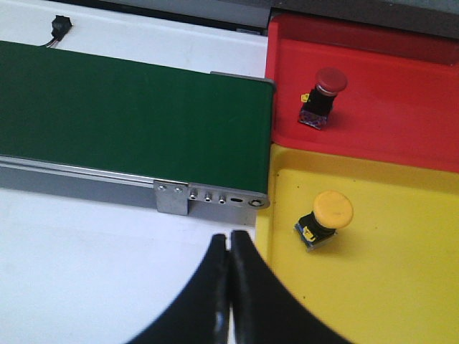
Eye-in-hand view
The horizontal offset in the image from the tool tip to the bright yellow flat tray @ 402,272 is 0.182 metres right.
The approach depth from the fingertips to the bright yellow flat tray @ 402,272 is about 0.218 metres.
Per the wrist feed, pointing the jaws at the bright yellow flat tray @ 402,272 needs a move down.
